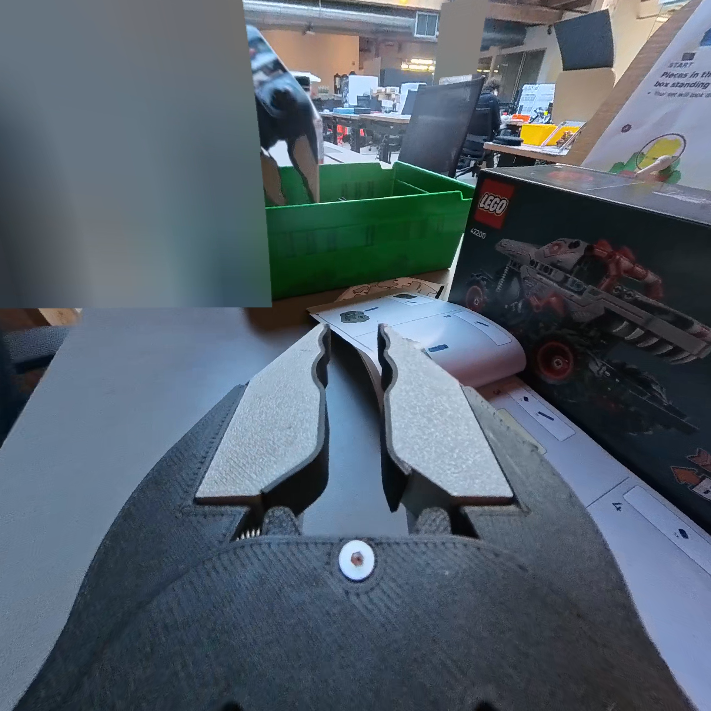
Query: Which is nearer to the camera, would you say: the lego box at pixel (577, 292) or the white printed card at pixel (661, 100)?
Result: lego box
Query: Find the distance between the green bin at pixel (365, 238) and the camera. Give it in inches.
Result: 13.4
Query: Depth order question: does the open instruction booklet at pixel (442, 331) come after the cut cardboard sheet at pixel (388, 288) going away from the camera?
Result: no
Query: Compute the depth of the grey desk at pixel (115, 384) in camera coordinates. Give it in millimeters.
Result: 242
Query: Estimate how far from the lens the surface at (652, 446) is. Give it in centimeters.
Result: 17.7
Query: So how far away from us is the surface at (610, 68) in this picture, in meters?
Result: 1.359
